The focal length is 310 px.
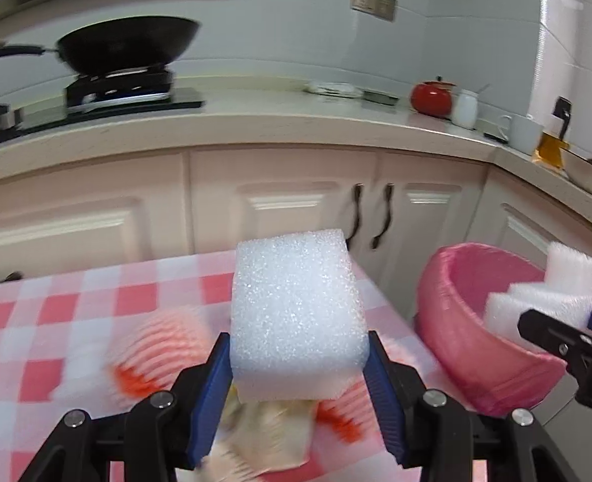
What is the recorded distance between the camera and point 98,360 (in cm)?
24.5

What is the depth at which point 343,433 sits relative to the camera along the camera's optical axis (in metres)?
0.212

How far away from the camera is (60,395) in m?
0.161

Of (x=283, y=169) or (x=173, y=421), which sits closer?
(x=173, y=421)

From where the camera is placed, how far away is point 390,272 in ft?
2.067

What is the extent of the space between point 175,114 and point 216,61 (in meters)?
0.608

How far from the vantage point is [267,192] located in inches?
17.64

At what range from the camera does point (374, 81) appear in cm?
97.7

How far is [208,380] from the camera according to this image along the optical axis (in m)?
0.083

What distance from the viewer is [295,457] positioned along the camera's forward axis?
195mm

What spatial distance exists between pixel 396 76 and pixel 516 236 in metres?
0.763

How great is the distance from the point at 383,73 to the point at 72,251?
1071mm

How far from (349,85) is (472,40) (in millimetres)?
455

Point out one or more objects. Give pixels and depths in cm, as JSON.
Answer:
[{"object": "white foam block", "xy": [298, 305], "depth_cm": 11.7}]

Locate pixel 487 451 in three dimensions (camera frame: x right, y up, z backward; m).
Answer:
(0.051, -0.055, -0.056)

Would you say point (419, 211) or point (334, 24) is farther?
point (334, 24)

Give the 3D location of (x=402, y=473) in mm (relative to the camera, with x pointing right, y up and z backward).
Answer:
(89, -189, -191)

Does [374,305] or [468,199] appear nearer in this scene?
[374,305]
